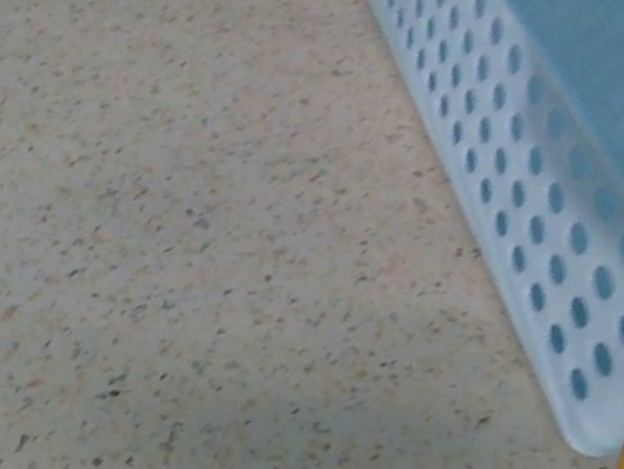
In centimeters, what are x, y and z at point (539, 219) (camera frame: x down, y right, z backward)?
(-0.5, 6.8, -20.5)

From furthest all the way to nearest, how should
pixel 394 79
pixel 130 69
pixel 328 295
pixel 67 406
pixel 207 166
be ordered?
pixel 394 79 > pixel 130 69 > pixel 207 166 > pixel 328 295 > pixel 67 406

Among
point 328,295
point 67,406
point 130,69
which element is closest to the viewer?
point 67,406

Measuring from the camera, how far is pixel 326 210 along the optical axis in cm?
25.1

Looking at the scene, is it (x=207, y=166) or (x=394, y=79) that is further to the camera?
(x=394, y=79)

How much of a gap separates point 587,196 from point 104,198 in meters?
0.159

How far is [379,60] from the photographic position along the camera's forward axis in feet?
1.027

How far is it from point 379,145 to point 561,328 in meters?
0.110

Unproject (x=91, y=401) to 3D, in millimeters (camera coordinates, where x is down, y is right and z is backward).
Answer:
(49, -64, -192)

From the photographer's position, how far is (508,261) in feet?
0.743

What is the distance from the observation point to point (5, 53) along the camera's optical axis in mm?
278

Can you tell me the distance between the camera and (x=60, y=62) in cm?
28.0

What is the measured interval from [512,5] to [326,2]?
151mm

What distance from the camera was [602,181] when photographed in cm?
17.2

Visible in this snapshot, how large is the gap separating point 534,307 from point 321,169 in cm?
9.6

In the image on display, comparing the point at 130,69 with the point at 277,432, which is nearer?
the point at 277,432

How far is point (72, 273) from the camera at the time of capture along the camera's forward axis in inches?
8.55

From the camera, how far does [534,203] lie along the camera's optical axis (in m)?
0.206

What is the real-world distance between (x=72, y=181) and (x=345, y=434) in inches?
5.20

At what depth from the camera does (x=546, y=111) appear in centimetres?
19.4

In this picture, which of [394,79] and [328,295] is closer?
[328,295]

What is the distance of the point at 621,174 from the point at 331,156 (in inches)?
4.92

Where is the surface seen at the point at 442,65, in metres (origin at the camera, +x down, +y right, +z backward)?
(-0.065, 0.050, -0.258)
